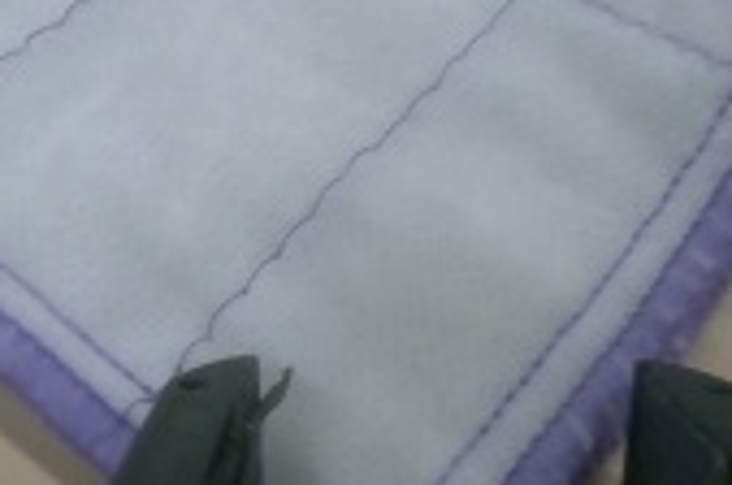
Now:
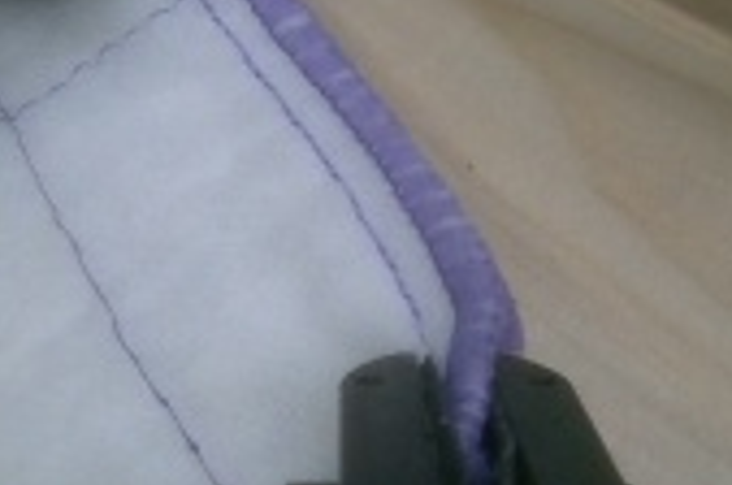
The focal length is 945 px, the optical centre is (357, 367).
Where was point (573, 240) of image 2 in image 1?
out of view
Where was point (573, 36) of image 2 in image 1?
out of view
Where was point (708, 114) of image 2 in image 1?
out of view
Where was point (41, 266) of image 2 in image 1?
out of view
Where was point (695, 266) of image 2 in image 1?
out of view
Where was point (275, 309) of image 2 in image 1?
out of view
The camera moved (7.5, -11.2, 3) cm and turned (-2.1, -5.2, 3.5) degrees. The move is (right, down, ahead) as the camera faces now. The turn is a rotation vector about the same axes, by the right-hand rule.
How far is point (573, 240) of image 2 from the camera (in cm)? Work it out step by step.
Same point in image 1: out of view, so can't triangulate
Depth ≈ 12.4 cm
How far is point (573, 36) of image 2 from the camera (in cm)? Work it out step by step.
Same point in image 1: out of view, so can't triangulate
Depth ≈ 13.4 cm
